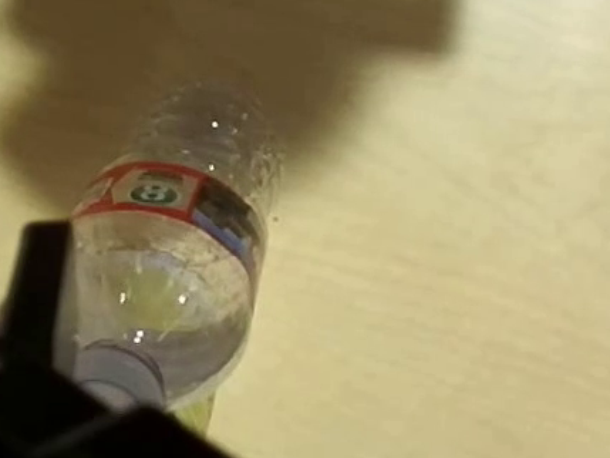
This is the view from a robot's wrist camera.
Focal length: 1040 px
Query: If you stretched a string from the point at <596, 229> straight to the point at <541, 366>, how long would it be, in cm?
Result: 7.1
Query: How far from the camera would you say the point at <596, 229> is, in cm?
Result: 46.4
Query: Find the distance between the point at <107, 205> and the point at <364, 198>. Answer in cm.
Result: 17.1
Query: I need to know if the point at <462, 262> is closer than 30 cm to the camera. True or false?
Result: False.
